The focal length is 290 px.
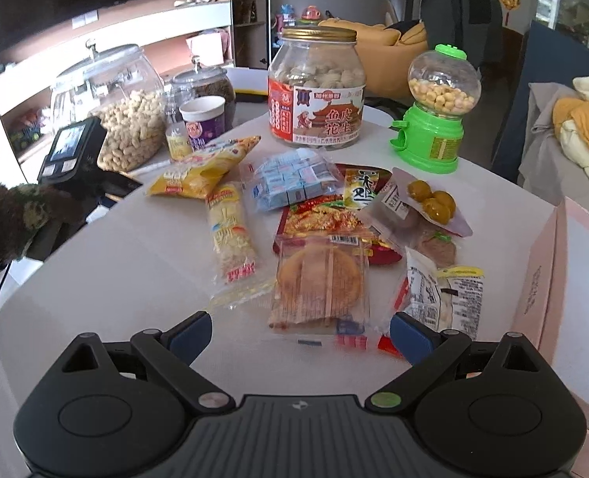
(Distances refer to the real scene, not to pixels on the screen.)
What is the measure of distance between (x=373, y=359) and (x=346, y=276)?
5.6 centimetres

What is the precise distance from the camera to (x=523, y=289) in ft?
0.615

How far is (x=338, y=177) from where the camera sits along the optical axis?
0.841 ft

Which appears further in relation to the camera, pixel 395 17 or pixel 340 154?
pixel 395 17

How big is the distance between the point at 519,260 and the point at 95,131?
0.447m

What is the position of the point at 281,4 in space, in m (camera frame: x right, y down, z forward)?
(-0.137, -2.315, 2.202)

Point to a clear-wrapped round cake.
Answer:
(319, 282)

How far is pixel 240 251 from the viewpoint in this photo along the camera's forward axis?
7.68 inches

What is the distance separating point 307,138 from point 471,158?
4.934ft

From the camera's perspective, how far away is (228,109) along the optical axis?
572 millimetres

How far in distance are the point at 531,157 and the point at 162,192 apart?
1266 millimetres

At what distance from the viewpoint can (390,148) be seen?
1.128ft

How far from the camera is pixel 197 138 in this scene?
0.467 meters

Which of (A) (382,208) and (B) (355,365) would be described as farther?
(A) (382,208)

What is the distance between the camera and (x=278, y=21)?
2.265 metres

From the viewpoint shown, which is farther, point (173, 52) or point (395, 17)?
point (395, 17)

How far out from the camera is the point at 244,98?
769 millimetres

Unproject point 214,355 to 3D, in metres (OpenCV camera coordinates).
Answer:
(-0.049, 0.071, 0.164)
